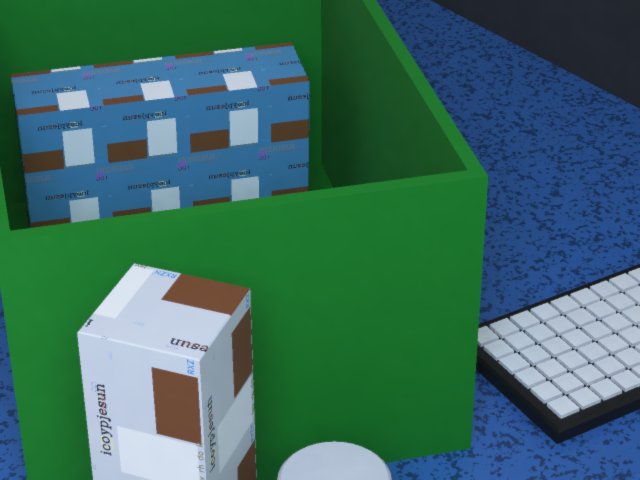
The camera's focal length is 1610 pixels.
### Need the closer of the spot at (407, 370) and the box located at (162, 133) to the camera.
spot at (407, 370)

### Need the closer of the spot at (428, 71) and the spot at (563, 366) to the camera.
spot at (563, 366)

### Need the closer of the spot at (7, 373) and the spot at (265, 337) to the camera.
spot at (265, 337)

